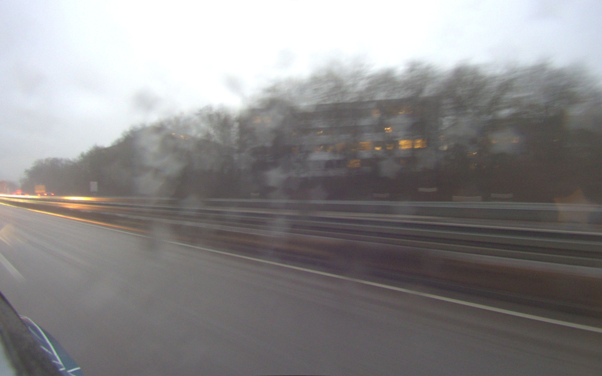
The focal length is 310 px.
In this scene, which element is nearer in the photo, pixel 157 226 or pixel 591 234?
pixel 591 234

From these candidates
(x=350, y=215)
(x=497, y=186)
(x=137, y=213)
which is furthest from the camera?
(x=497, y=186)

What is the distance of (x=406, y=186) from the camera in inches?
1118

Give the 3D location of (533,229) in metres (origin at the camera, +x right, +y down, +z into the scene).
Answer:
(3.62, 0.63, 4.77)

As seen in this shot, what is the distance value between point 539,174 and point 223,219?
27012mm

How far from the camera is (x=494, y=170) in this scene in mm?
24832

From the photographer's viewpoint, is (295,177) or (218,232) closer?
(218,232)

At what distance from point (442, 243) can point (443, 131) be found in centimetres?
2239

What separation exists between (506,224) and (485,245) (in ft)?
1.57

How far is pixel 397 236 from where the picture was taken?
5.83 metres

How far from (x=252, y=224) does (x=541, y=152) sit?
95.0ft

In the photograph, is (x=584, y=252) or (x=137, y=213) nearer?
(x=584, y=252)

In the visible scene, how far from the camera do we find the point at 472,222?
5.25 meters

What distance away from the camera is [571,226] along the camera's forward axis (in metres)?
4.37

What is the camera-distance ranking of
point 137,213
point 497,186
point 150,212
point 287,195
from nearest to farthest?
point 150,212 < point 137,213 < point 497,186 < point 287,195

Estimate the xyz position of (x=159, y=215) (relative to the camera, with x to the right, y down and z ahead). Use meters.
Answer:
(-5.27, 1.06, 12.05)

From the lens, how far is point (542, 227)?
4751mm

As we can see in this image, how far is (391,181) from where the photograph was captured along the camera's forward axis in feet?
88.0

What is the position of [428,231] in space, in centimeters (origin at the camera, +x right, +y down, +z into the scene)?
(239, 78, 567)

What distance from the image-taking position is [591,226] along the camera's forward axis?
14.0 feet

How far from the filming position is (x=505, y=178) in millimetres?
24372

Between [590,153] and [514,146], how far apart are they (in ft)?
37.5

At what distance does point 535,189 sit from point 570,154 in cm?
635
